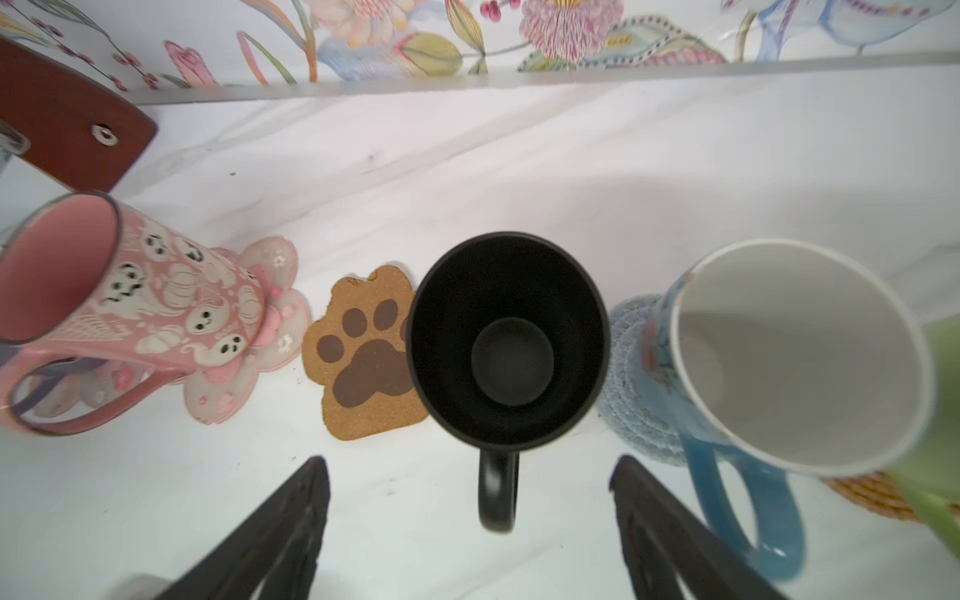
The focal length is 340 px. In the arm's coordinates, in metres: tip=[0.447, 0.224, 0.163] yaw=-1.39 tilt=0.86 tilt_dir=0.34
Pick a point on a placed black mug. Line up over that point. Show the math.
Placed black mug: at (509, 358)
Spot straight below the gripper: (485, 459)
Error right in the image ≈ 0.008 m
Error up in the image ≈ 0.054 m
Image right, in the arm's axes = (cos(yaw), sin(yaw)) = (cos(-1.39), sin(-1.39)) = (0.180, -0.984)
Image up, in the arm's axes = (-sin(yaw), cos(yaw)) = (0.984, 0.180)
Move = error right * image right + error up * image up = 0.008 * (0.180, -0.984) + 0.054 * (0.984, 0.180) = (0.055, 0.002) m
Goal = tip + move = (0.447, 0.224) + (0.055, 0.002) = (0.502, 0.226) m
Length of the move = sqrt(0.055^2 + 0.002^2) = 0.055 m
Lined up before the move (within 0.02 m)? 0.055 >= 0.02, so no
